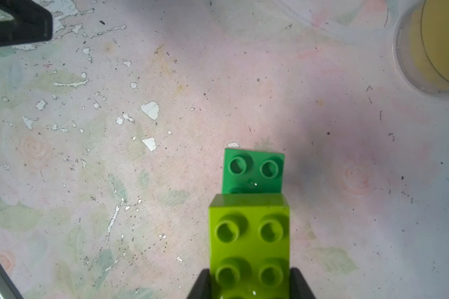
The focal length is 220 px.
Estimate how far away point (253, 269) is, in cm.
8.3
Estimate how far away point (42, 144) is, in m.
0.256
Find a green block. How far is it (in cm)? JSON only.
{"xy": [249, 219], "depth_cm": 8.3}
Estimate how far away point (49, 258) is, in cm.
26.0
